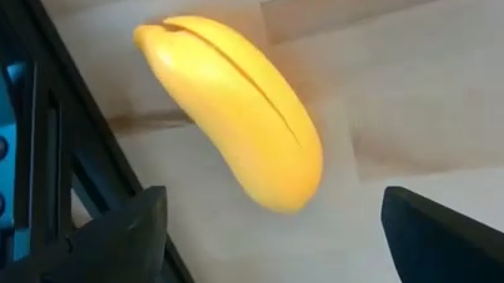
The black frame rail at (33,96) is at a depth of 14.7 centimeters.
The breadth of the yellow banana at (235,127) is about 3.5 centimeters.
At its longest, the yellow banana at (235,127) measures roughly 8.5 centimeters.
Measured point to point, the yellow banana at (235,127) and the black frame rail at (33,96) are 7.6 centimeters apart.
